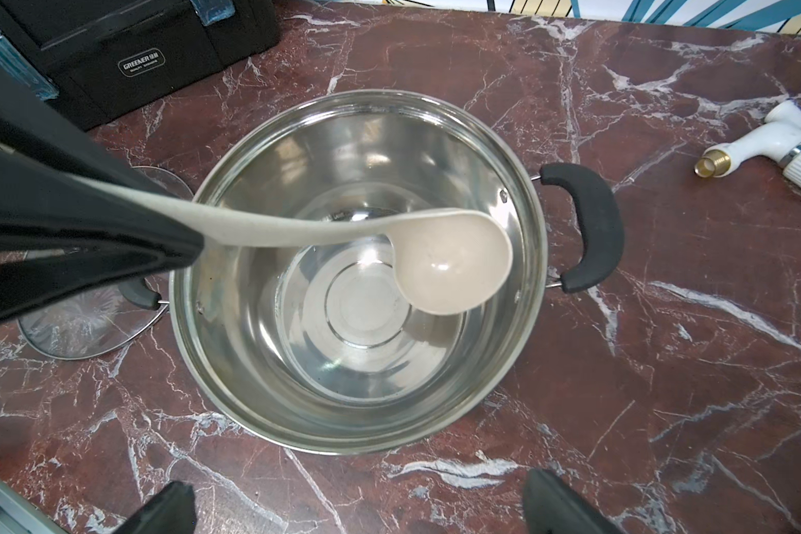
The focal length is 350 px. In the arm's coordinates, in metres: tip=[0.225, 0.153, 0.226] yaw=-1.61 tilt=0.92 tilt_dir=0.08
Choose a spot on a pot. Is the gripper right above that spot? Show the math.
Pot: at (315, 357)
Where the gripper would land: (398, 476)
Error right in the image ≈ -0.076 m
Error up in the image ≈ 0.094 m
Image right, in the arm's axes = (cos(yaw), sin(yaw)) = (cos(-1.61), sin(-1.61)) = (-0.039, -0.999)
Image up, in the arm's axes = (-sin(yaw), cos(yaw)) = (0.999, -0.039)
Move = error right × image right + error up × image up = -0.076 × (-0.039, -0.999) + 0.094 × (0.999, -0.039) = (0.097, 0.072) m
New position = tip + move = (0.225, 0.153) + (0.097, 0.072) = (0.322, 0.225) m
Length of the move = √(0.097² + 0.072²) = 0.121 m
Lined up (within 0.02 m)? 0.121 ≥ 0.02, so no
